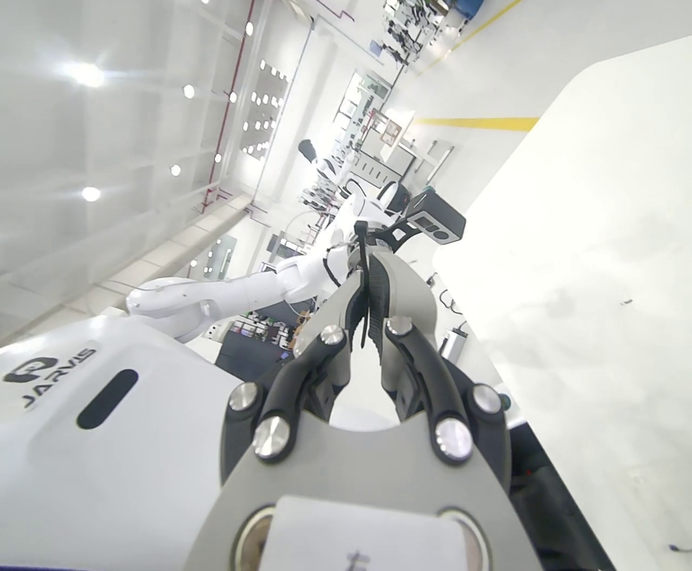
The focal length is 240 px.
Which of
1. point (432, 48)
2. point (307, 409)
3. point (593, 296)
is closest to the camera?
point (307, 409)

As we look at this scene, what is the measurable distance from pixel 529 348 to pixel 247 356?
546.0 cm

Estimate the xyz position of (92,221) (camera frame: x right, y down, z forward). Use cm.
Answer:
(-513.3, -83.8, 451.1)

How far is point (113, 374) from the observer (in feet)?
0.990

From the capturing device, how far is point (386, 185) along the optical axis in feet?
10.684

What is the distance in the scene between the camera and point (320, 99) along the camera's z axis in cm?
669.3

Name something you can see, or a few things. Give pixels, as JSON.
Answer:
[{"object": "black zip tie", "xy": [360, 237]}]

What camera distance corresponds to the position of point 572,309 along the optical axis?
370 mm

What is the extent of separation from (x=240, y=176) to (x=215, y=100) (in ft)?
6.247

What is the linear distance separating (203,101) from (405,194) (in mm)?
5720

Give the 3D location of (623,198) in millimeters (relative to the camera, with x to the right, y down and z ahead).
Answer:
(396, -106, 372)

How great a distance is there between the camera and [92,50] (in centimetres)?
353.3

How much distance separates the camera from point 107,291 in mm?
5036

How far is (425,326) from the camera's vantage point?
0.093 meters

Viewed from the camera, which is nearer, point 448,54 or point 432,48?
point 448,54

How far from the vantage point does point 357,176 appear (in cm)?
380.7

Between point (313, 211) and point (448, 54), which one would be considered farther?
point (313, 211)

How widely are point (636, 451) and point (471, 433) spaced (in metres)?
0.360
